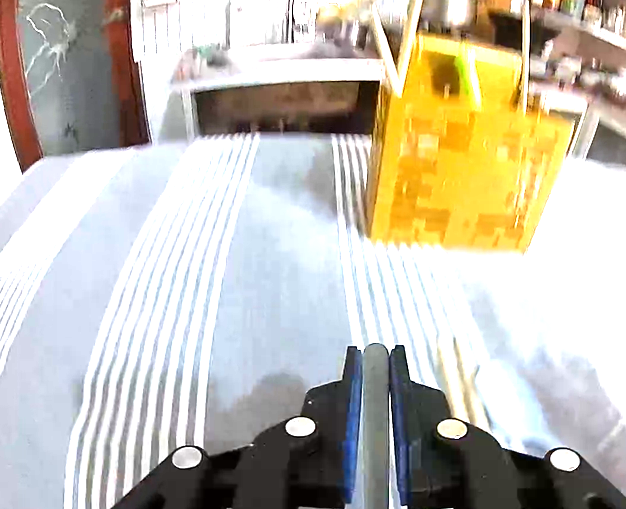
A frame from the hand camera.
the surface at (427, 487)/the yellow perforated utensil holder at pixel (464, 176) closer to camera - the surface at (427, 487)
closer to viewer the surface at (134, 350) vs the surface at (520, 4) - the surface at (134, 350)
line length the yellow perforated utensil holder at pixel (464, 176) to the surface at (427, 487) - 244 millimeters
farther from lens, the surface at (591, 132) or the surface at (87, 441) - the surface at (591, 132)
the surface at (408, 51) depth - 202 millimeters
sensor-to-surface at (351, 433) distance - 72 millimeters
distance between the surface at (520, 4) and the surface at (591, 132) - 778 millimeters
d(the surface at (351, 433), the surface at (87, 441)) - 184 millimeters
